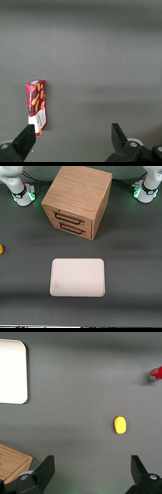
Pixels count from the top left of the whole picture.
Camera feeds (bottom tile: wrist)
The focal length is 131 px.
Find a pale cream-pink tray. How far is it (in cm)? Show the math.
Location: (6, 370)
Endpoints: (9, 339), (9, 403)
Apparent size = 403 - 339 = 64 px
Actual size ~ 26.7 cm
Distance = focal length * actual size / apparent size = 131 * 26.7 / 64 = 54.7 cm
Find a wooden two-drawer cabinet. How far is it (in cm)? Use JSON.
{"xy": [6, 462], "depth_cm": 53.3}
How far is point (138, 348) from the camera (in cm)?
55.4
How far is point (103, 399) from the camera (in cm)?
58.9
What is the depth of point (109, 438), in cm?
62.3
